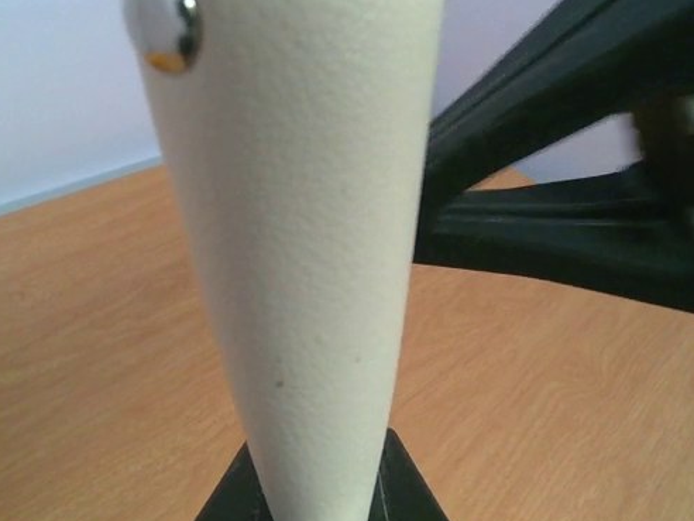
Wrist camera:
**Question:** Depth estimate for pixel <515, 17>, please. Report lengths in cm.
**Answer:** 72.8 cm

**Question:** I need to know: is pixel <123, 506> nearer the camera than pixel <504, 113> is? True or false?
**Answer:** False

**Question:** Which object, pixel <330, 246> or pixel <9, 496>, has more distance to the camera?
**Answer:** Pixel <9, 496>

